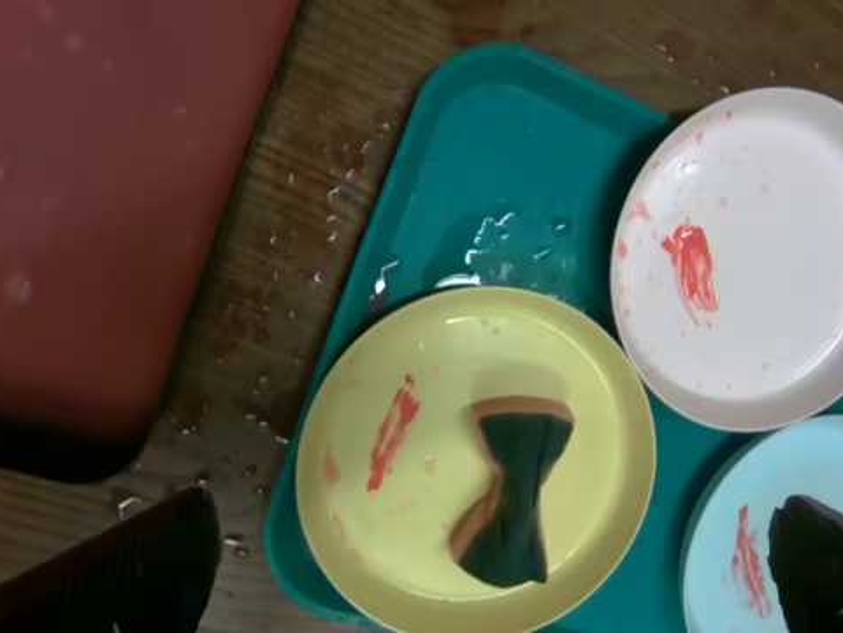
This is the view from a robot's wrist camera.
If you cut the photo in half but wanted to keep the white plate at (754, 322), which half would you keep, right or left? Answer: right
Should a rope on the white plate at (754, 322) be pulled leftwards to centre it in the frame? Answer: yes
